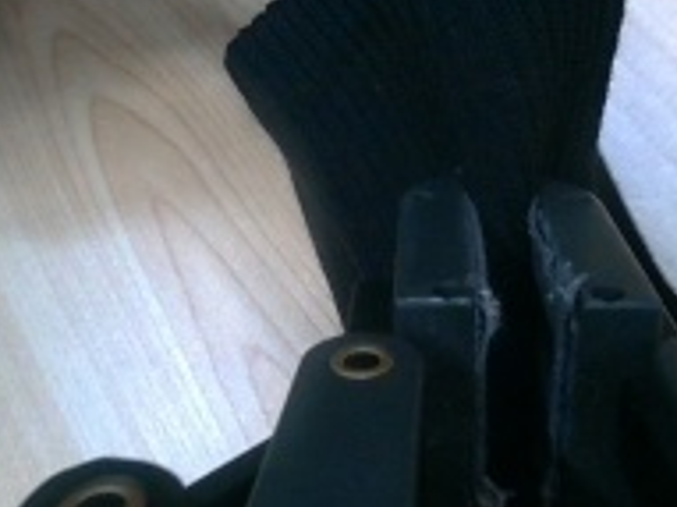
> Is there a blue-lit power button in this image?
no
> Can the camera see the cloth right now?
yes
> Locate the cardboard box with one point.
can't see any cardboard box
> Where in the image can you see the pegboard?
pegboard not visible
